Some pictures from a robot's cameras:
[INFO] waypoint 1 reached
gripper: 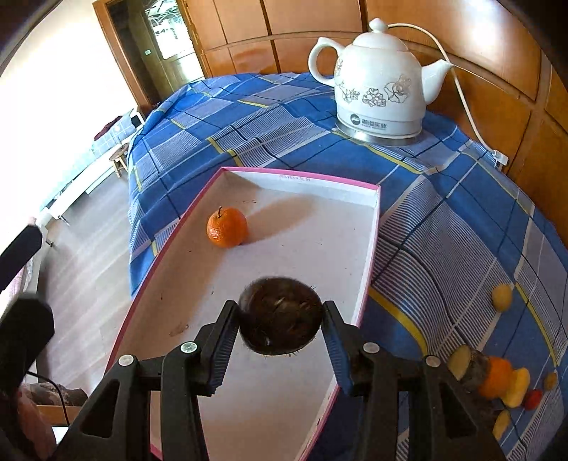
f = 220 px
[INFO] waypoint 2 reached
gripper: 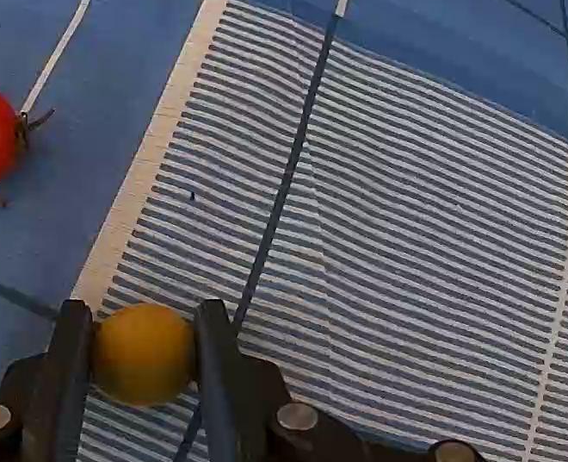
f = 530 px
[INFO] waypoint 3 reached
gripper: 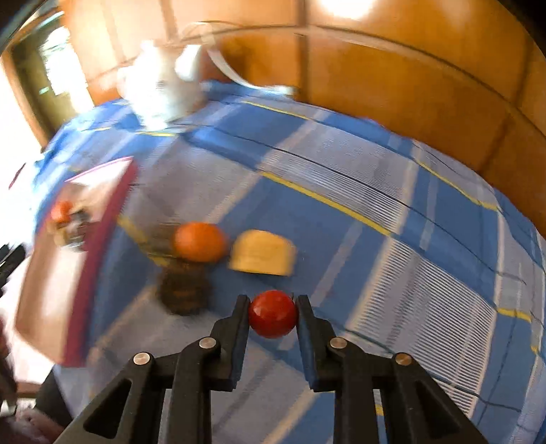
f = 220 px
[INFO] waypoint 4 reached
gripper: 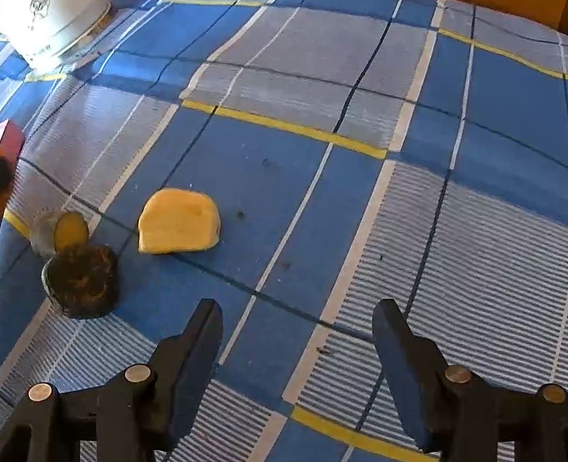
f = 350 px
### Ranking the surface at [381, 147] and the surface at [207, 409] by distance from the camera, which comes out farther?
surface at [381, 147]

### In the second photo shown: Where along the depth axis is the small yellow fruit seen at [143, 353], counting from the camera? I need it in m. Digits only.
0.106

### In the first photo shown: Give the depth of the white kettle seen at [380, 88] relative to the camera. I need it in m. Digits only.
0.207

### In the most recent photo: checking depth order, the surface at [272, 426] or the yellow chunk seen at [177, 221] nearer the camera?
surface at [272, 426]

